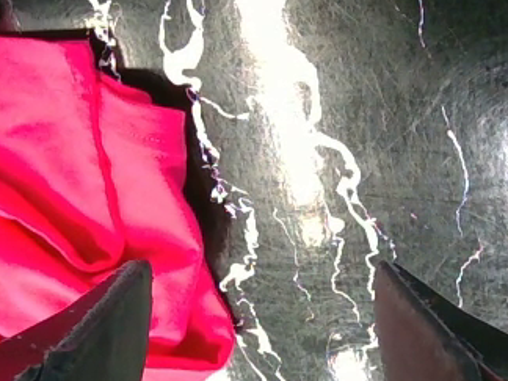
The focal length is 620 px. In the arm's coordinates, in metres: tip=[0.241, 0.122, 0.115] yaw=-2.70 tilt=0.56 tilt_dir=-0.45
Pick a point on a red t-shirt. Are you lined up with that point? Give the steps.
Red t-shirt: pixel (27, 204)
Going straight down, the gripper lands at: (362, 136)
Gap right in the image ≈ -0.155 m
Gap up in the image ≈ -0.046 m
Image right, in the arm's axes = (cos(yaw), sin(yaw)) = (cos(-2.70), sin(-2.70)) = (-0.904, -0.427)
Image up, in the arm's axes = (-sin(yaw), cos(yaw)) = (0.427, -0.904)
Move = gap right × image right + gap up × image up = -0.155 × (-0.904, -0.427) + (-0.046) × (0.427, -0.904) = (0.120, 0.108) m
Target = tip + move = (0.241, 0.122) + (0.120, 0.108) = (0.361, 0.230) m
Distance to move = √(0.120² + 0.108²) = 0.161 m
Lined up (within 0.02 m)? 0.161 ≥ 0.02, so no
